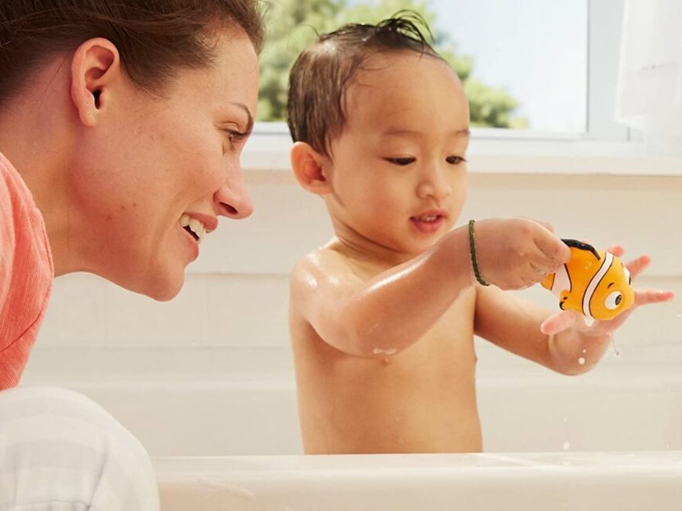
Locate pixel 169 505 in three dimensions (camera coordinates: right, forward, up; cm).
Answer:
(-13, 72, -18)

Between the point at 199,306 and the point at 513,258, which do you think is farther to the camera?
the point at 199,306

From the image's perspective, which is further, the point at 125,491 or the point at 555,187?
the point at 555,187

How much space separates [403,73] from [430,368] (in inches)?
14.7

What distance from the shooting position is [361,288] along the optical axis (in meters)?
1.12

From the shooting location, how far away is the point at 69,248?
0.84 m

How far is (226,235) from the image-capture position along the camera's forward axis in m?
1.63

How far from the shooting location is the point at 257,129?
6.15 ft

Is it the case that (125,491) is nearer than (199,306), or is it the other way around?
(125,491)

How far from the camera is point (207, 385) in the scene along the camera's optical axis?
5.01 feet

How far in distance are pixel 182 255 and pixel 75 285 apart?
2.51 ft

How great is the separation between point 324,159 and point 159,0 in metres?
0.49

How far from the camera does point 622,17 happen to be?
1889mm

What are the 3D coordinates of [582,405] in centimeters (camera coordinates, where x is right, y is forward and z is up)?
(38, 155, -24)

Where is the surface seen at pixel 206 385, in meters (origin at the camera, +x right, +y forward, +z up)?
(-0.21, 1.52, -0.20)

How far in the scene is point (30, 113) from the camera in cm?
77

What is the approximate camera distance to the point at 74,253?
2.79ft

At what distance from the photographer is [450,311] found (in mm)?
1299

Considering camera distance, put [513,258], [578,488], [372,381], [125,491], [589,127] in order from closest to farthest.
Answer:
[125,491] < [578,488] < [513,258] < [372,381] < [589,127]

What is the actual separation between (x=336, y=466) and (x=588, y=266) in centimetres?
32

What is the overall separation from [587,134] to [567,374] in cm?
85

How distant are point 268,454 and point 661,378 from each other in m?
0.64

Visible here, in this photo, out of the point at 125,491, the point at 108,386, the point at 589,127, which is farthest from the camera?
the point at 589,127
